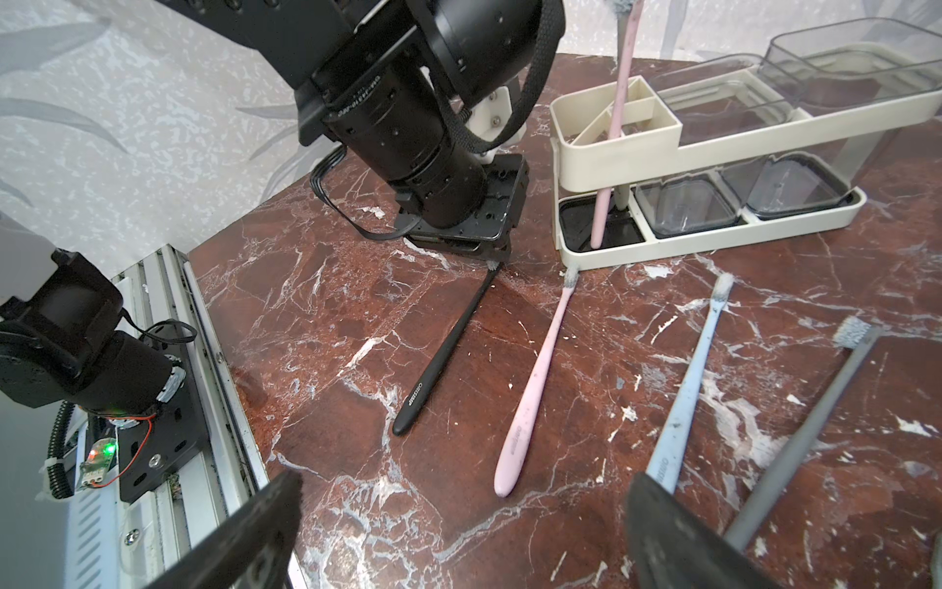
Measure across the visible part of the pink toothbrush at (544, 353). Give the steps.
Physical size ≈ 17.7 cm
Endpoints: (500, 496), (571, 267)
Apparent size = sqrt((571 - 500)^2 + (496 - 267)^2) = 240 px
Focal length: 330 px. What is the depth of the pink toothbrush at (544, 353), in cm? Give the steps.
Depth = focal length * physical size / apparent size = 330 * 17.7 / 240 = 24.3 cm
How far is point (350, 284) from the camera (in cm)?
37.5
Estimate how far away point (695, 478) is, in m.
0.19
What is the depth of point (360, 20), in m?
0.14
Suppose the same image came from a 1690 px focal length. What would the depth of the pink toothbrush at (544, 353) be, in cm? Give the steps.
Depth = focal length * physical size / apparent size = 1690 * 17.7 / 240 = 124.6 cm
